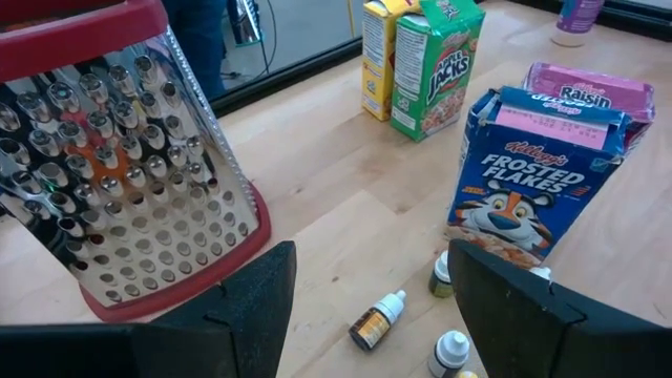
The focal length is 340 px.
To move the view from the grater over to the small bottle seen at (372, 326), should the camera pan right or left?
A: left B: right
B
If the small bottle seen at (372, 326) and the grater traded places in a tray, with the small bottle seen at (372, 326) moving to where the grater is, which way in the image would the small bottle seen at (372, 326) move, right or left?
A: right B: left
B
